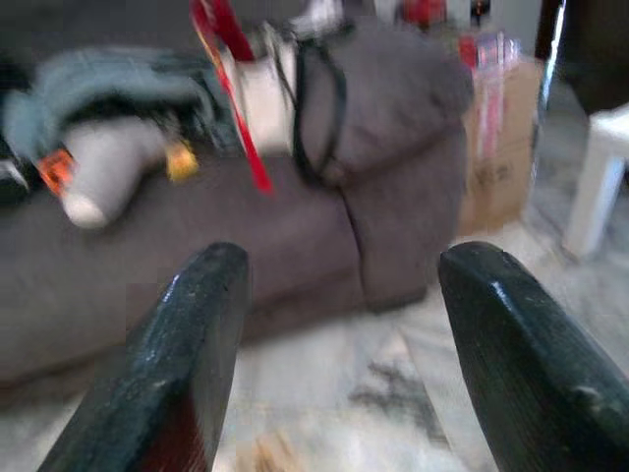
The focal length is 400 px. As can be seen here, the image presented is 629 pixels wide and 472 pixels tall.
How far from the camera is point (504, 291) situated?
0.239ft

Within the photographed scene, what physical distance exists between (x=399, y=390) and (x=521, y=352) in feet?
2.705

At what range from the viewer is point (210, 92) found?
78.1 centimetres

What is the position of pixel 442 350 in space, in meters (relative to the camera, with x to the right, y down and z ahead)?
(0.274, 0.244, 0.864)

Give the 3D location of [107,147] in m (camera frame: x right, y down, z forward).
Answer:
(-0.350, -0.152, 0.663)

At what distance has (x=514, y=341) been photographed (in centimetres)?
6.7

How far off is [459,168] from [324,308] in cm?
39.4

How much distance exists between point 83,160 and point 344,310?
0.579 m

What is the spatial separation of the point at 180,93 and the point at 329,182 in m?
0.357

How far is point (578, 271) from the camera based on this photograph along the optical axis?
932 mm

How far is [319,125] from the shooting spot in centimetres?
64.1

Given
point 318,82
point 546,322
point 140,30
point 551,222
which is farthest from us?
point 551,222

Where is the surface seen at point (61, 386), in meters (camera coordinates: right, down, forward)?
(-0.557, 0.324, 0.867)

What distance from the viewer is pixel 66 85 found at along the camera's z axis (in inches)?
28.73

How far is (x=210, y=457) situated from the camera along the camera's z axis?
0.076 metres

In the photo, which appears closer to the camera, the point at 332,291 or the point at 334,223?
the point at 334,223

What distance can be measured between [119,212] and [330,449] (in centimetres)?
59.2

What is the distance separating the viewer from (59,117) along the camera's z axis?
74.0cm

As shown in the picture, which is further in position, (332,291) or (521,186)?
(521,186)

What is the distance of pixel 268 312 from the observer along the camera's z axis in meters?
0.827

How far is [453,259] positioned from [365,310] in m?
0.906

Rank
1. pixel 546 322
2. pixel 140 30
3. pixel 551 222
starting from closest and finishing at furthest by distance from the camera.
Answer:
pixel 546 322, pixel 140 30, pixel 551 222

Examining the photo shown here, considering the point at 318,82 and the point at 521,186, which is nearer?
the point at 318,82
